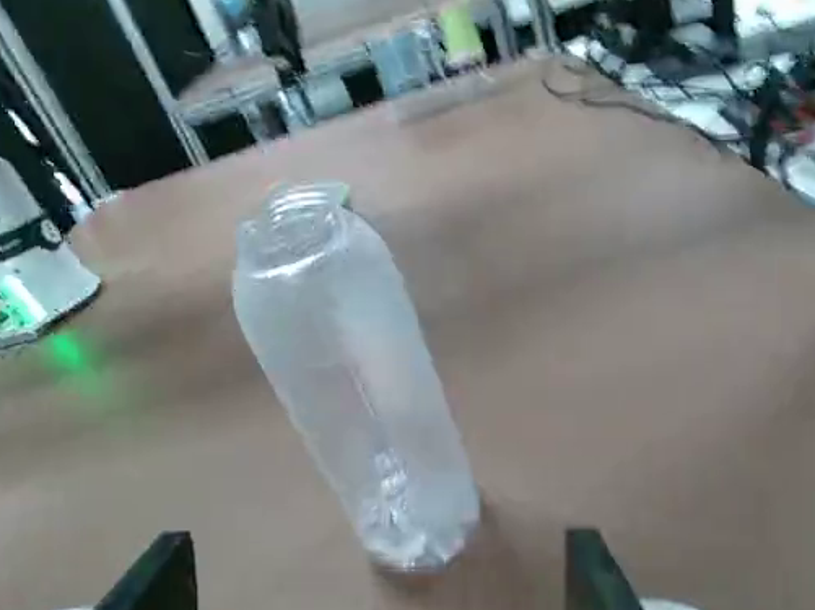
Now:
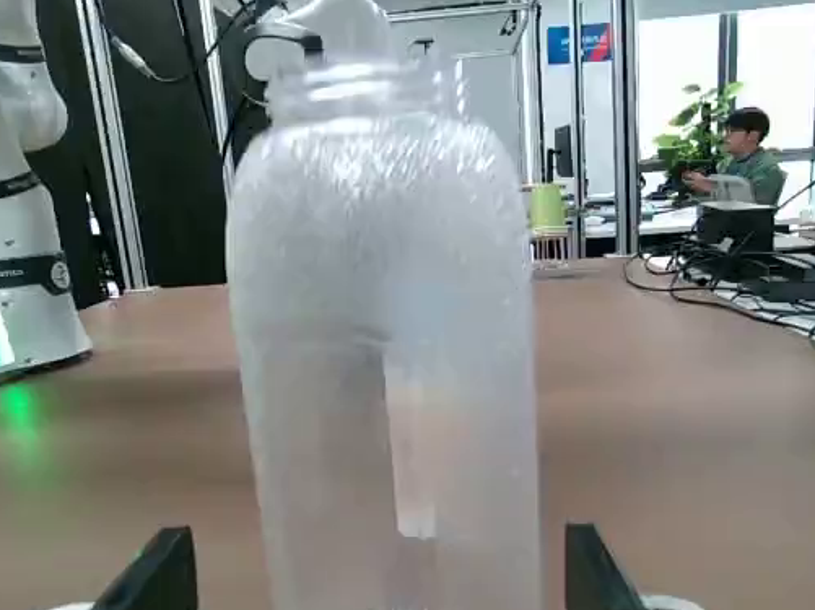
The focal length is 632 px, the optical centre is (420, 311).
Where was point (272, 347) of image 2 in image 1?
[282, 365]
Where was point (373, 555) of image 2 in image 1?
[362, 438]
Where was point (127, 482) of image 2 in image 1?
[189, 395]
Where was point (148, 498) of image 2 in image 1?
[210, 403]
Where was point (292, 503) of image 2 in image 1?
[315, 426]
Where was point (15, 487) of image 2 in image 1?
[112, 418]
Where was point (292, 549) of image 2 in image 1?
[321, 445]
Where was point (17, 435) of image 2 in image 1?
[86, 377]
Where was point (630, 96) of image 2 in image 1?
out of view
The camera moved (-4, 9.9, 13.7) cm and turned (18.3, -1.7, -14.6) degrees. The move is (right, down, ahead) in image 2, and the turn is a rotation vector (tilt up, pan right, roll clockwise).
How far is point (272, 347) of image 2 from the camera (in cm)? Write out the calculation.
In image 1: (282, 365)
Lens distortion: small
Corrected for the turn = (282, 365) rotated by (-18.3, 1.7, 14.6) degrees = (256, 540)
Parallax in y = 540 - 347 = 193 px
Pixels from centre = 540 - 311 = 229 px
Depth = (focal length · move down - pixels from centre · move ahead) / parallax = (632 · 9.9 - 229 · 13.7) / 193 = (6256.8 - 3137.3) / 193 = 3119.5 / 193 = 16.2 cm
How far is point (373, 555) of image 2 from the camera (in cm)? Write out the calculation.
In image 1: (362, 438)
Lens distortion: small
Corrected for the turn = (362, 438) rotated by (-18.3, 1.7, 14.6) degrees = (313, 648)
Parallax in y = 648 - 555 = 93 px
Pixels from centre = 648 - 311 = 337 px
Depth = (focal length · move down - pixels from centre · move ahead) / parallax = (632 · 9.9 - 337 · 13.7) / 93 = (6256.8 - 4616.9) / 93 = 1639.9 / 93 = 17.6 cm
